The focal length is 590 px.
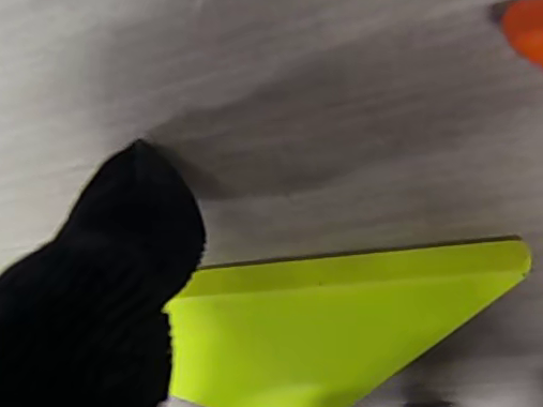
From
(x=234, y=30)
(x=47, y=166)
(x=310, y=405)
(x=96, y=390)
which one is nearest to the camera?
(x=96, y=390)

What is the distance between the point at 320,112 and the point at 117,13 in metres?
0.032

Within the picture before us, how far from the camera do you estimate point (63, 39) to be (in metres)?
0.092

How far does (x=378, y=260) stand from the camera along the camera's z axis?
0.364ft

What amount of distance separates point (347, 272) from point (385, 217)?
0.014m

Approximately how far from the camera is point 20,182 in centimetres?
11.8

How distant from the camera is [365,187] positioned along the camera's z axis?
100 millimetres

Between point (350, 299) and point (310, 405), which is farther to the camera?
point (310, 405)

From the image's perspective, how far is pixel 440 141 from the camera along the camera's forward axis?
9.0 centimetres

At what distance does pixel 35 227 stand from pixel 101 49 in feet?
0.171

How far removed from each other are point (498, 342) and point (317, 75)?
3.07 inches

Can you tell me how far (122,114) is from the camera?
0.100 meters

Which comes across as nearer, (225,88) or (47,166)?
(225,88)

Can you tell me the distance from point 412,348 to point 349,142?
2.12 inches

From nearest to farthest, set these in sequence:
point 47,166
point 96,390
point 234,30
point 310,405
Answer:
1. point 96,390
2. point 234,30
3. point 47,166
4. point 310,405

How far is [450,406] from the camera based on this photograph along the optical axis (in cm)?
15.2

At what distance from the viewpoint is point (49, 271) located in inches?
2.78

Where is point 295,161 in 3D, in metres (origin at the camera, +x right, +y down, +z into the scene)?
(0.004, -0.007, 0.099)

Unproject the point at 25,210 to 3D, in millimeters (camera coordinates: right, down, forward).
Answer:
(-49, 2, 125)

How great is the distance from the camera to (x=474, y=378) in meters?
0.139

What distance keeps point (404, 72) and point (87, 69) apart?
0.048m

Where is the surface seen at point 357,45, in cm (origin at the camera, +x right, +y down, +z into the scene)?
(1.2, -2.2, 8.1)

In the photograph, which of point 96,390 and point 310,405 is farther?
point 310,405
